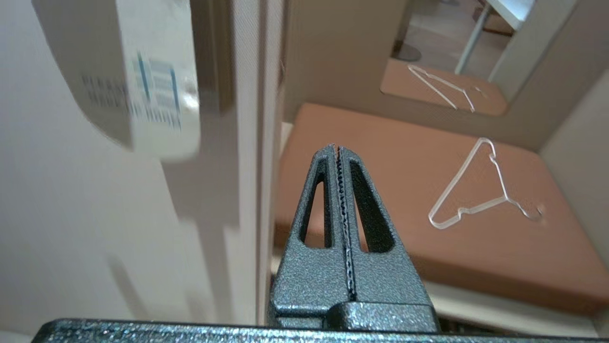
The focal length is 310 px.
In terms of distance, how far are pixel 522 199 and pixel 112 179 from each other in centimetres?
80.7

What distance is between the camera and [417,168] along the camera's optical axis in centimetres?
74.1

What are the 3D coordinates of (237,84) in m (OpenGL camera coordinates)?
(-0.051, 0.067, -0.231)

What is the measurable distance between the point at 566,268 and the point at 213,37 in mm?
741

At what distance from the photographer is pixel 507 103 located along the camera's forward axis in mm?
833

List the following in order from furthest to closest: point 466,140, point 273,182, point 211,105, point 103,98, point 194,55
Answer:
point 466,140 > point 273,182 > point 211,105 > point 103,98 > point 194,55

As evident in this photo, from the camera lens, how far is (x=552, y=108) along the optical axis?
797 mm

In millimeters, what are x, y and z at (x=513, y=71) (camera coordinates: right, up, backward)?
(551, 269, -806)

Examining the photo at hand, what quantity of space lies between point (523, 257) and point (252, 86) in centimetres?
63.2

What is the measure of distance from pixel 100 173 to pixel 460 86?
912 millimetres

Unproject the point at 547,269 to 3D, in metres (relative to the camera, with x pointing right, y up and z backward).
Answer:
(0.465, -0.184, -0.583)

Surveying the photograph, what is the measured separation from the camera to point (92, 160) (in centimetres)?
31.8

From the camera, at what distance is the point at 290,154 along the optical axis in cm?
72.2

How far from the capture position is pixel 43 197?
375mm

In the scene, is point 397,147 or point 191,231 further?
point 397,147

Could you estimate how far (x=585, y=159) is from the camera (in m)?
0.722

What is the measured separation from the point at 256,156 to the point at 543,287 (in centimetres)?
61.6

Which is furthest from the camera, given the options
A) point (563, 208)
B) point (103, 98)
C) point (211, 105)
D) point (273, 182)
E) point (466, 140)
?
point (466, 140)

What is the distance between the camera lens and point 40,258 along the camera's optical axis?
0.493 metres

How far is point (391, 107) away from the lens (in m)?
0.874

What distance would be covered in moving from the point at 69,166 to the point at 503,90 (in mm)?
981

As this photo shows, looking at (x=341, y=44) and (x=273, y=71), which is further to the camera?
(x=341, y=44)
